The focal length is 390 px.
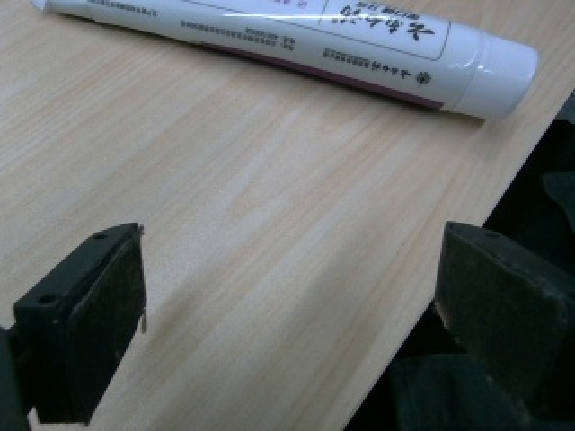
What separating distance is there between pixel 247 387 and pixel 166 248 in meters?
0.05

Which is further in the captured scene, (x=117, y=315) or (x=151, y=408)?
(x=151, y=408)

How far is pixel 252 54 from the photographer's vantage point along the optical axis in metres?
0.16

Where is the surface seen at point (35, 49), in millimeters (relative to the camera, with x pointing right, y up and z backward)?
(-105, 69, -154)

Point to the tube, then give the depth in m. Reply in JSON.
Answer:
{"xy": [302, 42], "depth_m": 0.146}

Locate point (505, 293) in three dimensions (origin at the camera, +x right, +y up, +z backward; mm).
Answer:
(40, -14, -74)

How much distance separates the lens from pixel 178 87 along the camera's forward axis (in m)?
0.15

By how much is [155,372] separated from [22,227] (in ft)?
0.21

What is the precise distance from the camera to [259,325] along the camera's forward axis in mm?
117

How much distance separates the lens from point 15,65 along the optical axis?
149 mm

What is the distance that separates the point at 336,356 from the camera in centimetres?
11.6

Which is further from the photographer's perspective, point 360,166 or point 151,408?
point 360,166

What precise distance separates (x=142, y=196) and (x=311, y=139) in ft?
0.22

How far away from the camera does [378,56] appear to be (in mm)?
142

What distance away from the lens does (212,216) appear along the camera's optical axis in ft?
0.43

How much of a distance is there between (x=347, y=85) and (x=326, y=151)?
36mm

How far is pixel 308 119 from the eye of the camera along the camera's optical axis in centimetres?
15.4

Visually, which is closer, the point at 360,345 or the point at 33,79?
the point at 360,345
